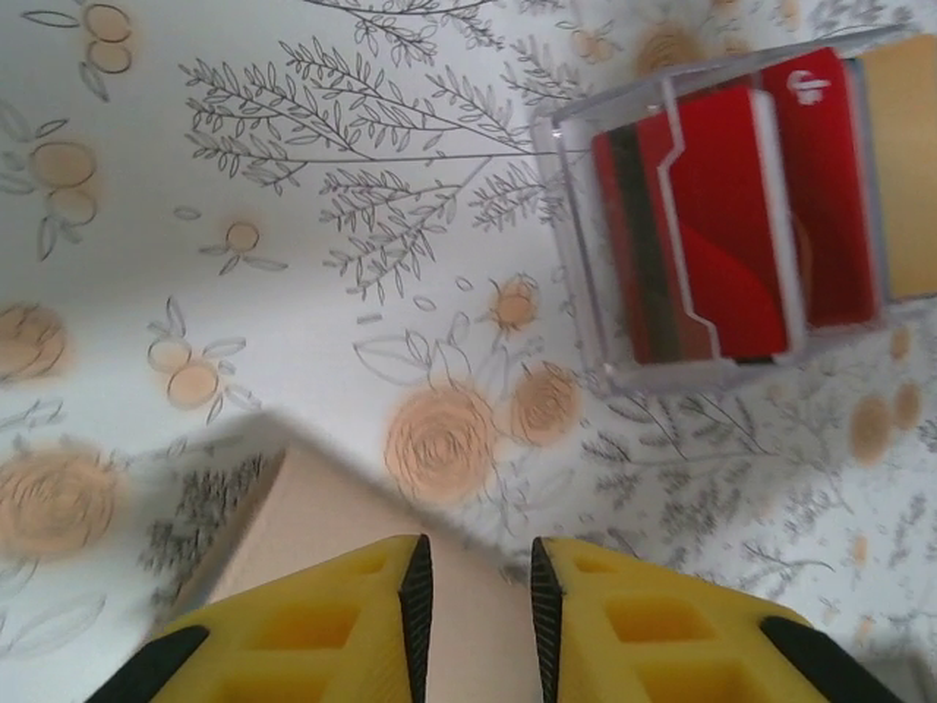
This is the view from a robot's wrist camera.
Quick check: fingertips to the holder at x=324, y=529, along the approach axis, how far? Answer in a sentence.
The axial distance from the jaws to the holder at x=324, y=529 is 5.6cm.
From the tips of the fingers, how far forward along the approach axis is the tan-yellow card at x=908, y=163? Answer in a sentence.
The tan-yellow card at x=908, y=163 lies ahead of the gripper tips, along the gripper axis, by 12.8cm.
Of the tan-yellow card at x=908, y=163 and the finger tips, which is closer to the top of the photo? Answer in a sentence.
The tan-yellow card at x=908, y=163 is nearer the top of the photo than the finger tips.
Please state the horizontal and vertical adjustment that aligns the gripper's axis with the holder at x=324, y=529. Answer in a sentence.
To line the gripper up with the holder at x=324, y=529 in its own frame, it should move 4.5cm left and 4.5cm down.
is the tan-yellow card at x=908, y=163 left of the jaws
no
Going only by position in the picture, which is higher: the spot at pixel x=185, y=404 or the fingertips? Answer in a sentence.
In the picture, the spot at pixel x=185, y=404 appears higher than the fingertips.
